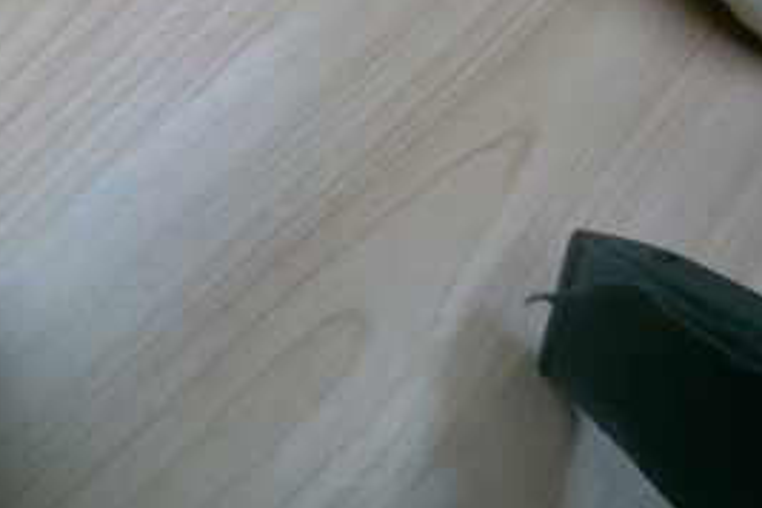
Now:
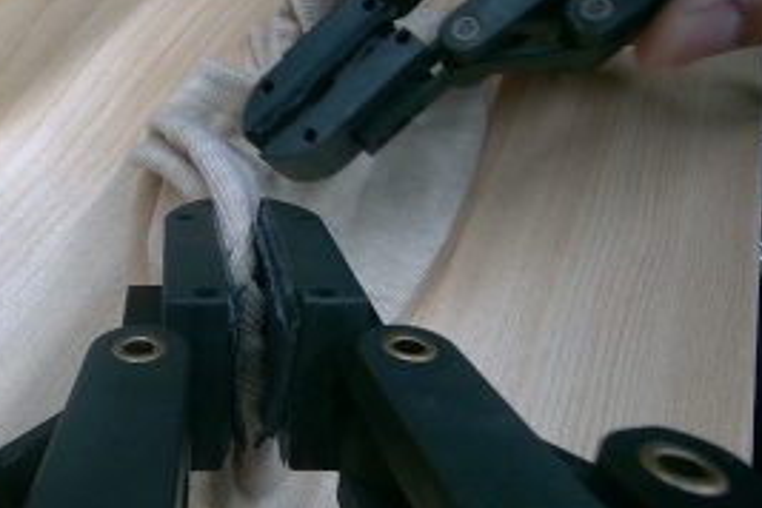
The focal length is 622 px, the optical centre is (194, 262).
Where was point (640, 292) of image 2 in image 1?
out of view
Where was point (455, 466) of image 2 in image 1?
on the gripper
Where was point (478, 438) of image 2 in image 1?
on the gripper
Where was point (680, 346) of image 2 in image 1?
out of view
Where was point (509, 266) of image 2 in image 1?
out of view
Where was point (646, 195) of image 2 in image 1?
out of view
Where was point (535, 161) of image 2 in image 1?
out of view
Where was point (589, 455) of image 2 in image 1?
out of view
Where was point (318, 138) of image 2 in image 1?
out of view
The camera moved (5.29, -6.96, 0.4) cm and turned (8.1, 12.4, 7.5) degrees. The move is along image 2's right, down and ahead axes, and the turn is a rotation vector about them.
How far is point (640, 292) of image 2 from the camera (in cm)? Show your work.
In image 1: out of view, so can't triangulate
Estimated depth ≈ 17.4 cm
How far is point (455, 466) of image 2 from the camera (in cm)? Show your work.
In image 1: it moves with the camera, so can't triangulate
Estimated depth ≈ 5.5 cm
